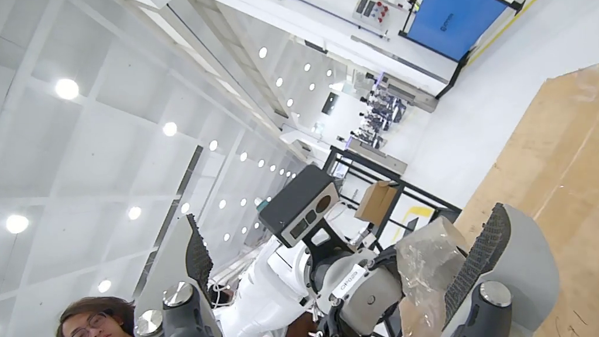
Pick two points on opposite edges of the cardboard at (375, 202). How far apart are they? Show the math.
Real size ≈ 22.3 cm
Edges: (366, 221), (386, 181)
Size in pixels = sqrt((386 - 366)^2 + (221 - 181)^2) = 45 px
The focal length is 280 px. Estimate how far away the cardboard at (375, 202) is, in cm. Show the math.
Depth = focal length * real size / size in pixels = 280 * 22.3 / 45 = 138.8 cm
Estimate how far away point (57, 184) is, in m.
3.198
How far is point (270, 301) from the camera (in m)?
0.359
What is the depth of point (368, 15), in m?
3.560
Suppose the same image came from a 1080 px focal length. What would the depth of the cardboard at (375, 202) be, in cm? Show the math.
Depth = focal length * real size / size in pixels = 1080 * 22.3 / 45 = 535.2 cm
